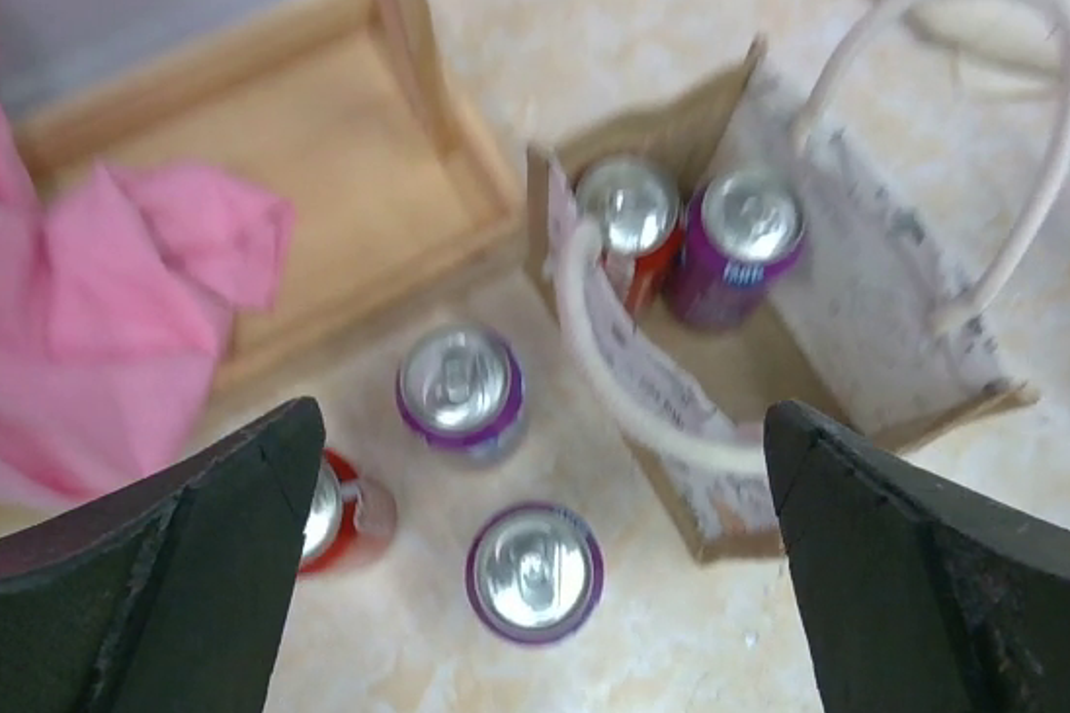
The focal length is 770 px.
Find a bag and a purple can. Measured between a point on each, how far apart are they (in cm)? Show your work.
Bag: pixel (873, 333), depth ≈ 41.6 cm
Purple can: pixel (744, 219), depth ≈ 39.6 cm
Difference in the image plane ≈ 9.7 cm
Depth difference = 41.6 - 39.6 = 2.0 cm
Total distance = √(difference in the image plane² + depth difference²) = √(9.7² + 2.0²) = 9.9 cm
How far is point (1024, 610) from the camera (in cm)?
6.9
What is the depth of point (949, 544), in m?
0.082
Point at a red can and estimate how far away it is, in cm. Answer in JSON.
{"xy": [627, 190], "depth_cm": 39.9}
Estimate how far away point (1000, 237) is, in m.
0.513
